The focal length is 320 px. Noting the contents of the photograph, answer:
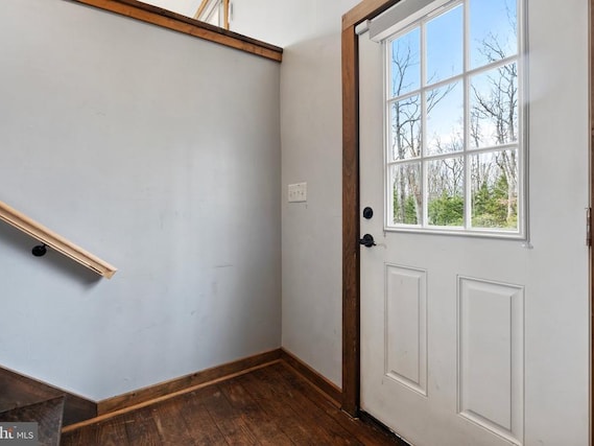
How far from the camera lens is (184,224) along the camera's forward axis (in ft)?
5.85

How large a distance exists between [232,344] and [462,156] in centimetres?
162

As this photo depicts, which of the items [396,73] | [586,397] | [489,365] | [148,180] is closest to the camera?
[586,397]

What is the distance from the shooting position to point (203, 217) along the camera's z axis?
1.84 m

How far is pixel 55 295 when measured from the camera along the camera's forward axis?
1.47 meters

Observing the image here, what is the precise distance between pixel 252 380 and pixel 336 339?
1.96 feet

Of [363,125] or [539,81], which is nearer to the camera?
[539,81]

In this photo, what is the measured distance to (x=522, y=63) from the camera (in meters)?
0.97

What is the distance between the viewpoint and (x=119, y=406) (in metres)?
1.61

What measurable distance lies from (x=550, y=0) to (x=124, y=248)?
6.26ft

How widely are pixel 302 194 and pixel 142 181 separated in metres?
0.87

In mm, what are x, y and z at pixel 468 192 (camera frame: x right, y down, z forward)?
(607, -107, 1125)

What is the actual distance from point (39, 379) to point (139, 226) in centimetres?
79

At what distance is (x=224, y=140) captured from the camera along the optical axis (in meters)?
1.91

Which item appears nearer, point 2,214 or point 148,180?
point 2,214

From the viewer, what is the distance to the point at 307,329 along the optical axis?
6.26 ft

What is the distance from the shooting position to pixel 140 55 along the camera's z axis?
1640 millimetres

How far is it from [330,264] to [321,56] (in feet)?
3.76

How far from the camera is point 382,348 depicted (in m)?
1.45

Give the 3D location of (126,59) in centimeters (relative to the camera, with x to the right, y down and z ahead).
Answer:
(-85, -82, 161)

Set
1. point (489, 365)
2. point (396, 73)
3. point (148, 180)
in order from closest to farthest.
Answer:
point (489, 365), point (396, 73), point (148, 180)

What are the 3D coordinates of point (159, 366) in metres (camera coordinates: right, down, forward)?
(-0.74, 0.77, 1.73)

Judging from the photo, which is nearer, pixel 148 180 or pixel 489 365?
pixel 489 365
